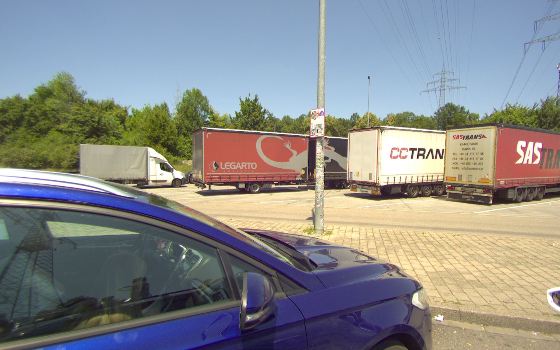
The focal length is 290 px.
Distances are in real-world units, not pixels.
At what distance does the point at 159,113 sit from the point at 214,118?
7.65 metres

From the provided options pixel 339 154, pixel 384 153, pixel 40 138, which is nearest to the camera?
pixel 384 153

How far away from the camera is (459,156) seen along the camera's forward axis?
613 inches

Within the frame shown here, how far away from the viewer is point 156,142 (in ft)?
119

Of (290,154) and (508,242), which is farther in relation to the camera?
(290,154)

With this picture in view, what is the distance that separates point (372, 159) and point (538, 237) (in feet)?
33.1

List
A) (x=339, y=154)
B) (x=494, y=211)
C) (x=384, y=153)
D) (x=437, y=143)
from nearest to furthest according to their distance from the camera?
(x=494, y=211), (x=384, y=153), (x=437, y=143), (x=339, y=154)

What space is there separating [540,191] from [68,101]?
179ft

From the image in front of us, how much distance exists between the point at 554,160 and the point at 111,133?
44.6 metres

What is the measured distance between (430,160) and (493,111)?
2909 cm

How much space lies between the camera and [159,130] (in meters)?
36.8

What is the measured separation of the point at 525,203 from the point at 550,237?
1034 centimetres

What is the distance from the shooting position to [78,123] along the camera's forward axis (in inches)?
1458

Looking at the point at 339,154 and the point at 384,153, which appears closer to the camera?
the point at 384,153

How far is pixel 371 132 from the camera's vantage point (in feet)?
52.8

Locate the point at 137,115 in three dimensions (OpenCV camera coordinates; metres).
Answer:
(-21.97, -9.04, 43.55)

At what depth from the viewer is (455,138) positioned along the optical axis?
15.8 m

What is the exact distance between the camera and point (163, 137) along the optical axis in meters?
36.2

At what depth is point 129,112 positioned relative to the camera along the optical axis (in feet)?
152

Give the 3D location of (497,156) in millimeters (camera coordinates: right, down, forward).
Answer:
(10839, -999, 14431)

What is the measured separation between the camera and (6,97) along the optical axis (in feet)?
131

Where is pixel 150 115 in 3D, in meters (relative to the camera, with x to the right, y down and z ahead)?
(-16.95, -7.67, 37.05)

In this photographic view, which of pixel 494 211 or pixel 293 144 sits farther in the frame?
pixel 293 144
